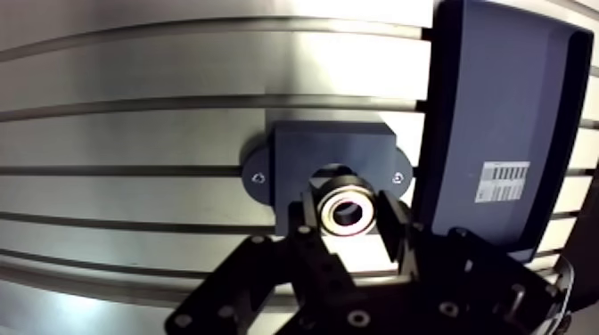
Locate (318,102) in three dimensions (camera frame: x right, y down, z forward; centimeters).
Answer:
(2.1, -4.5, 22.0)

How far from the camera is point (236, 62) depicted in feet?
0.67

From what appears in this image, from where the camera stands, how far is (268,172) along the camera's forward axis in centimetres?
22.6

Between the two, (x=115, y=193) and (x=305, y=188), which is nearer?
(x=305, y=188)

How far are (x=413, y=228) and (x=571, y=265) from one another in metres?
0.35

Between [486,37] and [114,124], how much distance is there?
0.868 feet

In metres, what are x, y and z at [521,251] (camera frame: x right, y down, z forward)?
(0.213, 0.073, 0.250)

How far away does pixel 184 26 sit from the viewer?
198 mm

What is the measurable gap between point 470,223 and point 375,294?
0.20 meters

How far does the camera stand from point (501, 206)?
0.25 meters

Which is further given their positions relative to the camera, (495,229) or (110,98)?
(495,229)

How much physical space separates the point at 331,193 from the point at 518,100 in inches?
6.64

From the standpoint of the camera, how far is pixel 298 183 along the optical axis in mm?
213

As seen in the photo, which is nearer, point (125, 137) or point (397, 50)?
point (397, 50)

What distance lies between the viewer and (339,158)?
207 millimetres

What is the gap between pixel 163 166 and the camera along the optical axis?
0.788 feet

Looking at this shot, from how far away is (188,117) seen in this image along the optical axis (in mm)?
218

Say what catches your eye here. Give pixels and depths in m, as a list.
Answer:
- bearing (346, 213): 0.179 m
- dark blue housing (313, 147): 0.203 m
- white barcode label (504, 181): 0.239 m
- slotted table (134, 125): 0.219 m
- dark blue shallow tray (504, 107): 0.212 m
